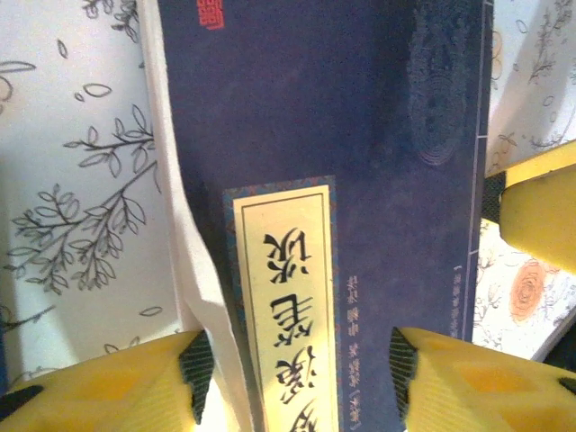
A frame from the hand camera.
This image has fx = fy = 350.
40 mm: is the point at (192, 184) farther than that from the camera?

Yep.

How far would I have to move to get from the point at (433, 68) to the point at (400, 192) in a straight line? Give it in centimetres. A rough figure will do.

4 cm.

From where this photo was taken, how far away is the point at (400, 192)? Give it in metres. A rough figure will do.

0.12 m.

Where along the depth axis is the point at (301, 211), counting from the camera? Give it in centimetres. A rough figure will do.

10 cm.

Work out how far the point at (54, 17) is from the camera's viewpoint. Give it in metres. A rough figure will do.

0.07 m.

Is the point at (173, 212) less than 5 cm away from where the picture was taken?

Nope.

